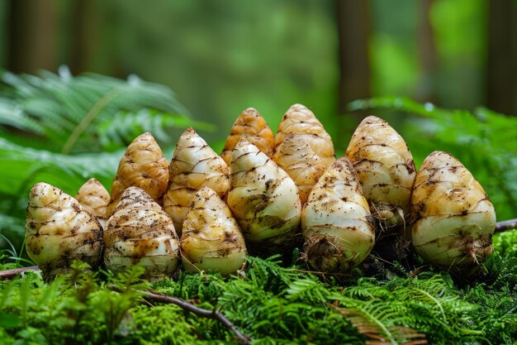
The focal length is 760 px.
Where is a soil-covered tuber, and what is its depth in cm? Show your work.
Pixel: (452, 215)
Opposite edges: (437, 150), (467, 275)
Size in the image = sqrt((467 - 437)**2 + (275 - 150)**2) = 129 px
True size ~ 9.4 cm
Depth = focal length * true size / size in the image = 760 * 9.4 / 129 = 55.4 cm
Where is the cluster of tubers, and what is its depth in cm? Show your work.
Pixel: (267, 203)
Opposite edges: (29, 213), (485, 194)
Size in the image = sqrt((485 - 29)**2 + (213 - 194)**2) = 456 px
True size ~ 33.3 cm
Depth = focal length * true size / size in the image = 760 * 33.3 / 456 = 55.5 cm
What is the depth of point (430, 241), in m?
0.558
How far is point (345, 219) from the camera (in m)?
0.528
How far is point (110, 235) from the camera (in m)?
0.536
